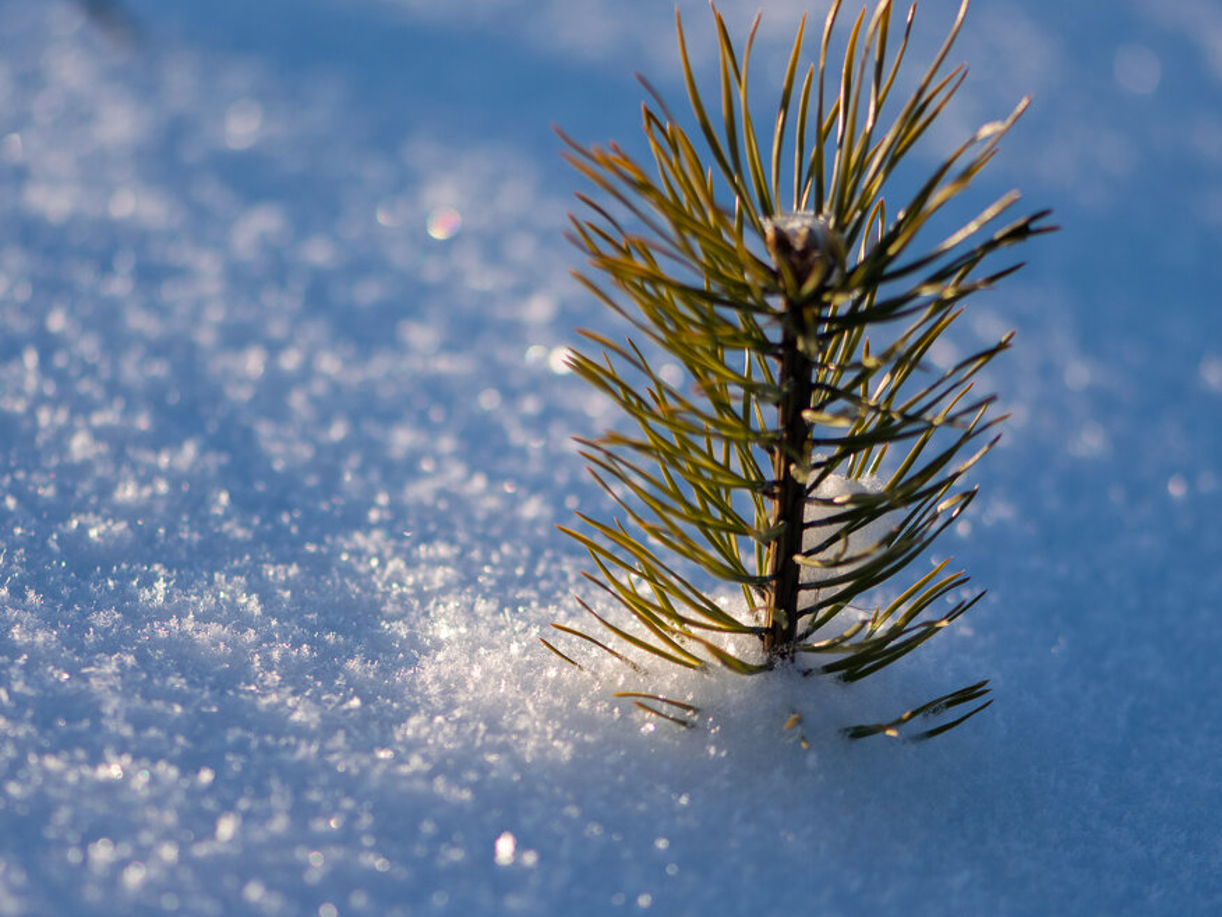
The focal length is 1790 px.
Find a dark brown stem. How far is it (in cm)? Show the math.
Location: (795, 398)
Endpoints: (779, 659), (805, 217)
Span in pixels = sqrt((805 - 779)**2 + (659 - 217)**2) = 443 px
Physical span ~ 6.8 cm
Depth = focal length * physical span / span in pixels = 1790 * 6.8 / 443 = 27.5 cm
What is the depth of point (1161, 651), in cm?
34.6
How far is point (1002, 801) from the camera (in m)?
0.30
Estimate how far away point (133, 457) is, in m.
0.37
